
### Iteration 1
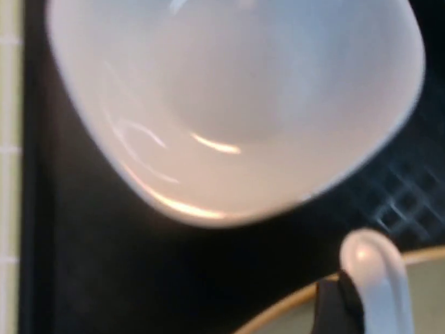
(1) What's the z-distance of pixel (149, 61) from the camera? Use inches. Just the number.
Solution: 8.7

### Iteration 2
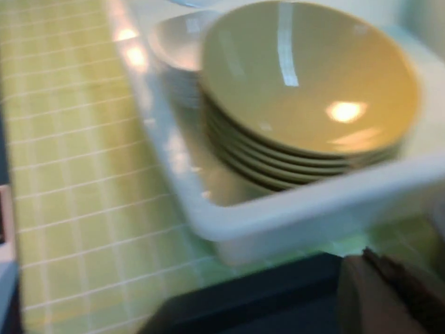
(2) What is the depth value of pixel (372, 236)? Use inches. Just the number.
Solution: 19.4
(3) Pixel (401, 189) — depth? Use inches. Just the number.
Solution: 15.3
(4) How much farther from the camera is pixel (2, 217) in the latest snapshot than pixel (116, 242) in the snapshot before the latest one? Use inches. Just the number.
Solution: 11.3

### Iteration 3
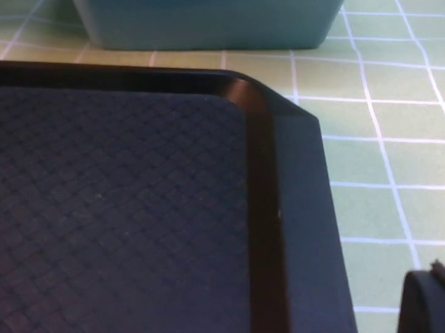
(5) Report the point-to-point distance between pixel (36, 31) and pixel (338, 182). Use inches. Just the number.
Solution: 9.7
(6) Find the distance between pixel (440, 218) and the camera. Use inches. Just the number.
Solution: 11.2
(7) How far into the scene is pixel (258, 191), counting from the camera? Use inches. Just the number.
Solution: 11.4
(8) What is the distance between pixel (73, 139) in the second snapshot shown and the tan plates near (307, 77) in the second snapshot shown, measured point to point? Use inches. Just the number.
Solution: 12.7
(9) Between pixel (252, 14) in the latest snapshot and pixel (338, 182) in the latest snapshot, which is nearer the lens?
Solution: pixel (338, 182) in the latest snapshot
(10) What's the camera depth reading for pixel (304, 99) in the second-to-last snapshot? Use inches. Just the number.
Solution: 19.2
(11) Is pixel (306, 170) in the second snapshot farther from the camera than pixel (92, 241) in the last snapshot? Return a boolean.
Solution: true
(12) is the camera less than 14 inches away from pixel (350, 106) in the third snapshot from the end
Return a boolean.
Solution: true
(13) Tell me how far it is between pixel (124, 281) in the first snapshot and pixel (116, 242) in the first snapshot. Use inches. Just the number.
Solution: 0.7
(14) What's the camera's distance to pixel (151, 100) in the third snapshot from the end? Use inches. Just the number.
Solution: 8.6
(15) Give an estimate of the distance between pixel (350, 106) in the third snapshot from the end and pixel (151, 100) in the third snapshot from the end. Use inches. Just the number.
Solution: 3.4
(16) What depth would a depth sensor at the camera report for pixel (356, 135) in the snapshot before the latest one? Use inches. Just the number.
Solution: 16.8
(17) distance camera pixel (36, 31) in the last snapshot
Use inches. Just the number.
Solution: 16.0
